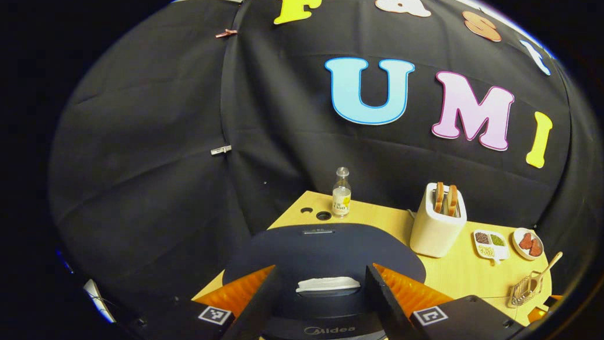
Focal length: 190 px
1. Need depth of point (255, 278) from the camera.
Estimated at 119 millimetres.
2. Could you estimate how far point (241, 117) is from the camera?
Its depth is about 848 millimetres.
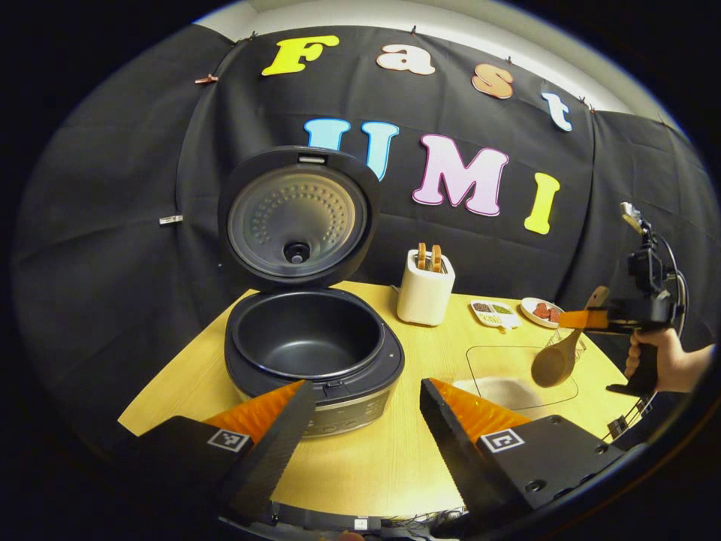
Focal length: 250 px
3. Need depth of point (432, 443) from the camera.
Estimated at 269 millimetres.
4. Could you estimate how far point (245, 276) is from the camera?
Its depth is about 359 millimetres.
